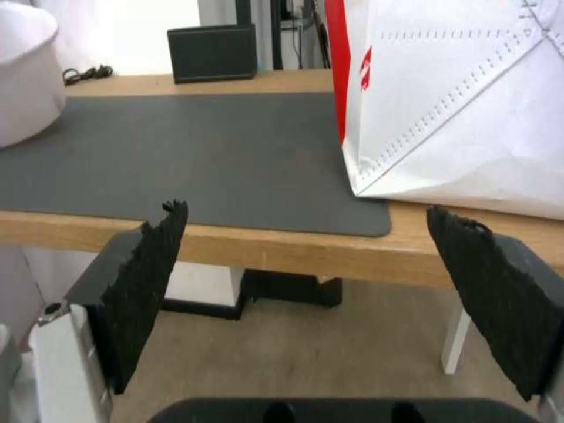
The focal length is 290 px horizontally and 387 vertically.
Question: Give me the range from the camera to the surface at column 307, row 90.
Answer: 57 cm

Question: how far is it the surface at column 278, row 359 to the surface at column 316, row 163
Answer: 100 cm

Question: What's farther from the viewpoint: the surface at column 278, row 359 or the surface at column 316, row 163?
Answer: the surface at column 278, row 359

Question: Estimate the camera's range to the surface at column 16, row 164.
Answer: 35 cm

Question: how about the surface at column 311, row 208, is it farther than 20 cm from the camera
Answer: yes

